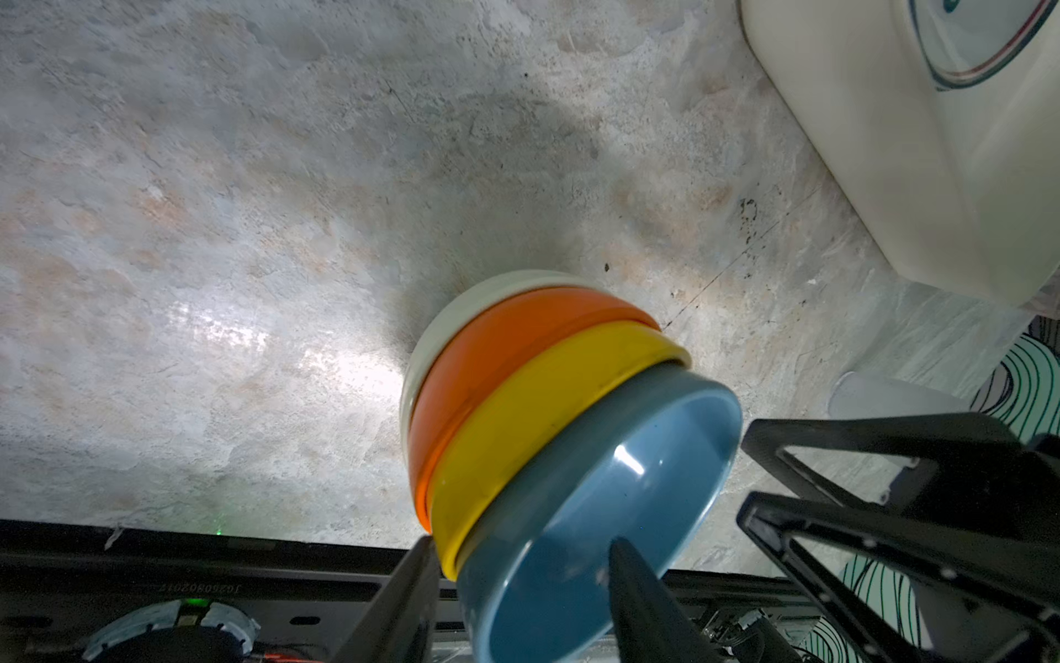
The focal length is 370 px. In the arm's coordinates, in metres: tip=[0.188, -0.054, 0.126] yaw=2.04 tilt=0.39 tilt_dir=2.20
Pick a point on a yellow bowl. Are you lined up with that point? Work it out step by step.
Yellow bowl: at (517, 413)
Where the gripper would land: (517, 554)
Error right in the image ~ 0.009 m
Error up in the image ~ 0.025 m
Image right, in the arm's axes = (cos(yaw), sin(yaw)) = (cos(2.04), sin(2.04)) = (-0.452, 0.892)
Image up, in the arm's axes = (-sin(yaw), cos(yaw)) = (-0.892, -0.452)
Move = error right * image right + error up * image up = 0.009 * (-0.452, 0.892) + 0.025 * (-0.892, -0.452) = (-0.026, -0.003) m
Goal = tip + move = (0.188, -0.054) + (-0.026, -0.003) = (0.162, -0.057) m
Distance to move = sqrt((-0.026)**2 + (-0.003)**2) = 0.026 m
Lined up (within 0.02 m)? 0.026 >= 0.02, so no
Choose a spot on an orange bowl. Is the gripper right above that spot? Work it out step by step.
Orange bowl: at (482, 355)
Where the gripper would land: (517, 554)
Error right in the image ~ 0.006 m, after correcting for the viewing angle (in raw pixels, the point is left of the landing spot)
Error up in the image ~ 0.033 m
Image right, in the arm's axes = (cos(yaw), sin(yaw)) = (cos(2.04), sin(2.04)) = (-0.452, 0.892)
Image up, in the arm's axes = (-sin(yaw), cos(yaw)) = (-0.892, -0.452)
Move = error right * image right + error up * image up = 0.006 * (-0.452, 0.892) + 0.033 * (-0.892, -0.452) = (-0.032, -0.010) m
Goal = tip + move = (0.188, -0.054) + (-0.032, -0.010) = (0.156, -0.064) m
Distance to move = sqrt((-0.032)**2 + (-0.010)**2) = 0.034 m
Lined up (within 0.02 m)? 0.034 >= 0.02, so no
